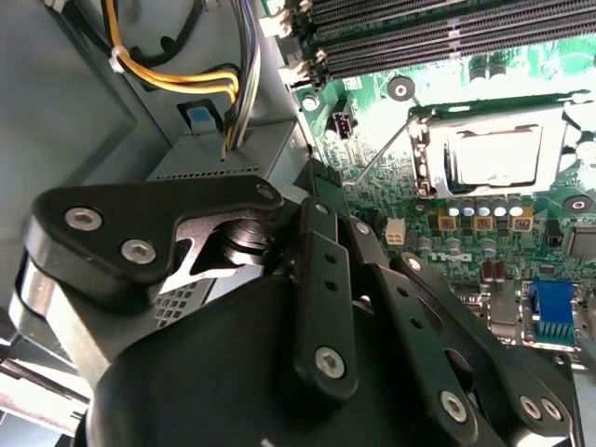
Please report the distance between the lens and the metal-framed socket @ [423, 154]. I need it in centimetres.
The camera's distance to the metal-framed socket @ [423, 154] comes out to 17.8 cm.

Please report the distance between the lens and the surface at [165, 161]. I need it in centimetres.
The camera's distance to the surface at [165, 161] comes out to 22.4 cm.

Please report the distance between the lens and the surface at [390, 38]. I need it in centimetres.
The camera's distance to the surface at [390, 38] comes out to 14.2 cm.

Please report the distance between the lens and the cpu @ [493, 154]. I need it in centimetres.
The camera's distance to the cpu @ [493, 154] comes out to 16.4 cm.

Please report the distance between the lens and the surface at [489, 90]. I need it in centimetres.
The camera's distance to the surface at [489, 90] comes out to 15.2 cm.

Please report the distance between the lens and the surface at [414, 77]. I need it in centimetres.
The camera's distance to the surface at [414, 77] comes out to 15.7 cm.

Please tell me the depth of the surface at [128, 167] as seen from the camera. I need it in centimetres.
The distance between the lens and the surface at [128, 167] is 22.2 cm.

